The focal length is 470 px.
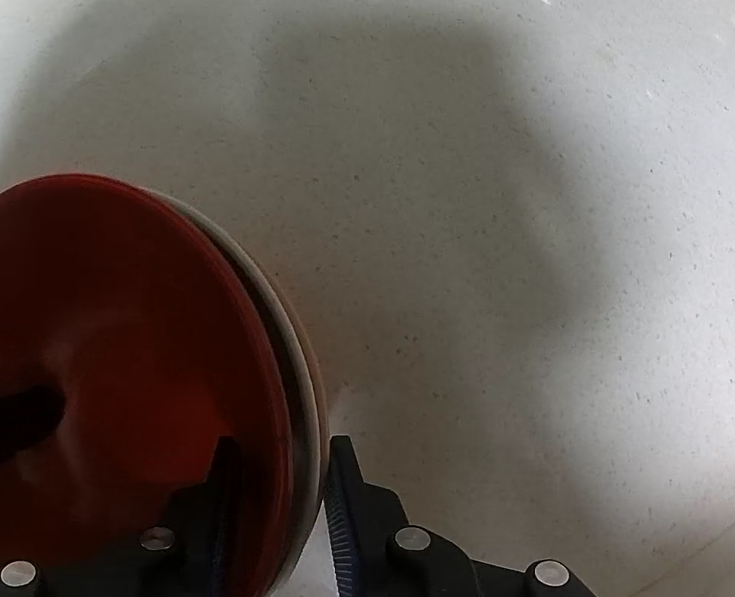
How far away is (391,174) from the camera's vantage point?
0.156 meters

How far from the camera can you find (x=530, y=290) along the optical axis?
0.150 m

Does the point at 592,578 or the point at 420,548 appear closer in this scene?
the point at 420,548

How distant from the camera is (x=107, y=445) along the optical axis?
0.129 metres

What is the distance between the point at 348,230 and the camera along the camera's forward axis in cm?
15.5

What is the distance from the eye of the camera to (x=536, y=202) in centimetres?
15.2

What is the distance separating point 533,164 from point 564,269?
0.124ft

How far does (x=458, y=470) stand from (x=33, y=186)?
0.147m

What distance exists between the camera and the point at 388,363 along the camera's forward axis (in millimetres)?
150

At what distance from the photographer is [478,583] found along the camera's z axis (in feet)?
0.207

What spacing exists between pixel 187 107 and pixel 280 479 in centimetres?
14.8

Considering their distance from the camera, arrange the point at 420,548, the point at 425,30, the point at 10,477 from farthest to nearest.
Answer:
the point at 425,30 > the point at 10,477 > the point at 420,548

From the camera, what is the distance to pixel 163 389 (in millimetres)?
131

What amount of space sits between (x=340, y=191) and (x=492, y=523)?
125 mm

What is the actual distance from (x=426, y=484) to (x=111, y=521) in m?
0.106

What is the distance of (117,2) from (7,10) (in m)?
0.099

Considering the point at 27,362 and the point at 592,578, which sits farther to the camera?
the point at 592,578

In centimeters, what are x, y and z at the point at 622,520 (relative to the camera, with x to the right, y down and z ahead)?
(9.8, 7.8, 14.0)

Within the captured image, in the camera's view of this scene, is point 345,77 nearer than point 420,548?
No

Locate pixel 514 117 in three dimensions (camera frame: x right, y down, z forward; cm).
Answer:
(5.6, -6.5, 15.6)

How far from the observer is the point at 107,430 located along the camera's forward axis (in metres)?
0.130

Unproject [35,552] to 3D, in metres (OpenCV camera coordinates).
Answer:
(-0.098, 0.078, 0.099)

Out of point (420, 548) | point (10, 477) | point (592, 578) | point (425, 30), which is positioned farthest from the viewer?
point (425, 30)
